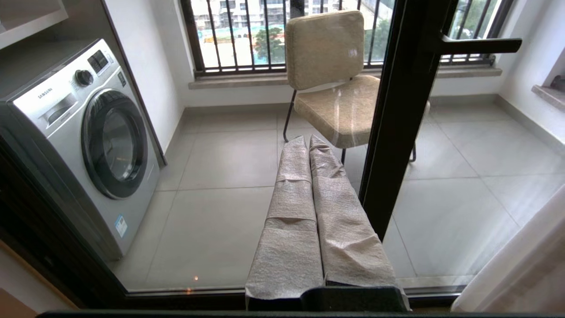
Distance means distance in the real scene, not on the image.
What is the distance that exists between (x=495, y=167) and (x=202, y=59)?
2.092 m

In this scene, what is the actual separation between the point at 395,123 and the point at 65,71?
44.15 inches

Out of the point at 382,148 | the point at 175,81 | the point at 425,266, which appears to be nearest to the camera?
the point at 382,148

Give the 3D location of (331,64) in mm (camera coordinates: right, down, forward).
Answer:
(285, -613, 1717)

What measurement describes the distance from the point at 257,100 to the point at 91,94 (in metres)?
1.266

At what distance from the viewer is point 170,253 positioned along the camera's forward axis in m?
1.381

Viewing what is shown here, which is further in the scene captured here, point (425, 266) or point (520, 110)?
point (520, 110)

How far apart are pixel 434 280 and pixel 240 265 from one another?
0.852 metres

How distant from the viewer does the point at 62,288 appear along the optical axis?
0.937 metres

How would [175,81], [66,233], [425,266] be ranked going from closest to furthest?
[66,233]
[425,266]
[175,81]

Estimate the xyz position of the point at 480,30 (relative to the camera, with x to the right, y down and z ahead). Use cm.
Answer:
(142.0, -99.0, 205.3)

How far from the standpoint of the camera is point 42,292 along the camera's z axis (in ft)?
2.942

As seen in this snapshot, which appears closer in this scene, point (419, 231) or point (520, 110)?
point (419, 231)

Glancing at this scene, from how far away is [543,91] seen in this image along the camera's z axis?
1855 mm

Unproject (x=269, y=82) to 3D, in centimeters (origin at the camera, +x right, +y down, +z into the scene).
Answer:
(-10.2, -62.2, 212.2)

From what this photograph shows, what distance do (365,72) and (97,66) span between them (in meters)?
1.637

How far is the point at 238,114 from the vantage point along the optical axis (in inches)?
86.87

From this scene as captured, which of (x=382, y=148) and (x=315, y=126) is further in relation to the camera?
(x=315, y=126)

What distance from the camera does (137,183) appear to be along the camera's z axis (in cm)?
139.5

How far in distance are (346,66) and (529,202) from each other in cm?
124.5

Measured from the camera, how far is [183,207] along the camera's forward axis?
1.586m

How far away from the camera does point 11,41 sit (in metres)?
1.013

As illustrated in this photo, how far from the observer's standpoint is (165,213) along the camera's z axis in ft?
5.114
